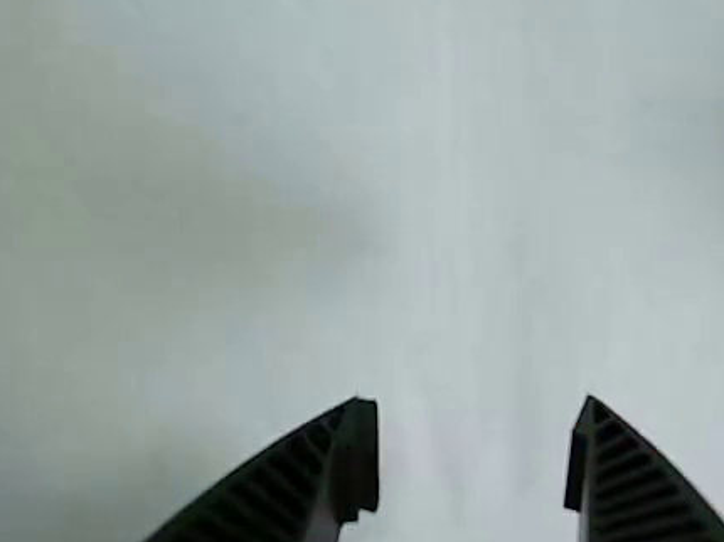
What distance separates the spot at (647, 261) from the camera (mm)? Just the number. 181
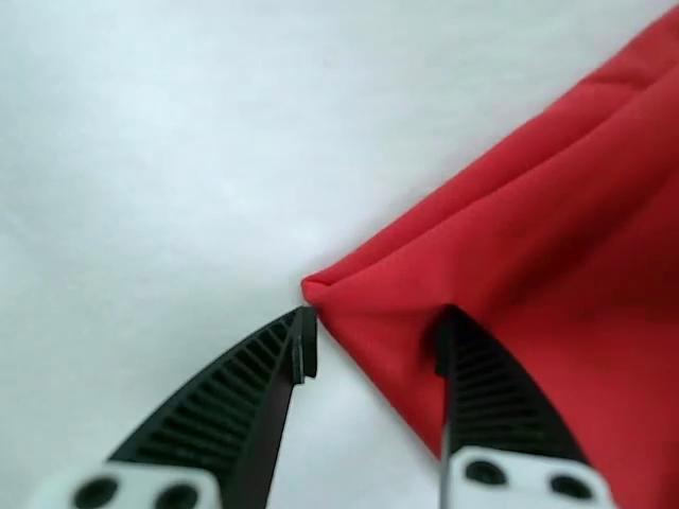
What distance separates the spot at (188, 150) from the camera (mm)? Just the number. 132
